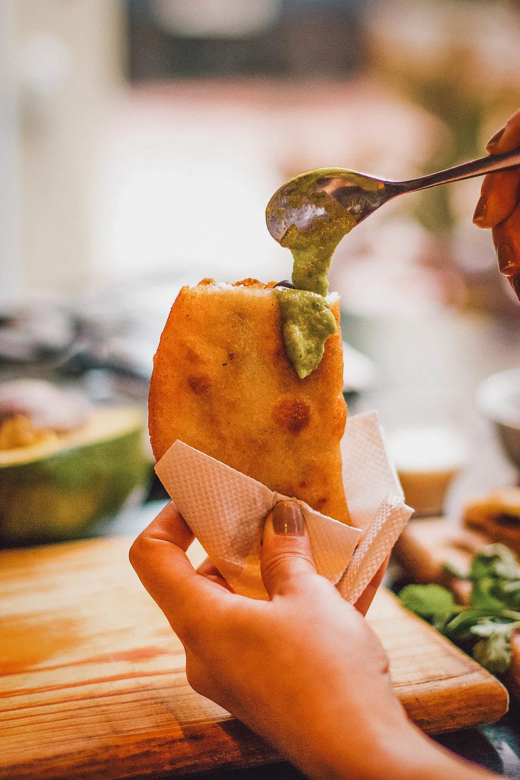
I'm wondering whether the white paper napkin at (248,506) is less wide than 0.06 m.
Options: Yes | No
No
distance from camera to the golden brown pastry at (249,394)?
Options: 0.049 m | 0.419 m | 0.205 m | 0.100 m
0.419 m
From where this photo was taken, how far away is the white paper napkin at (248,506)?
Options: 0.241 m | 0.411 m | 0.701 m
0.411 m
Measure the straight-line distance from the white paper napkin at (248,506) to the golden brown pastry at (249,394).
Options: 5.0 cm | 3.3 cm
5.0 cm
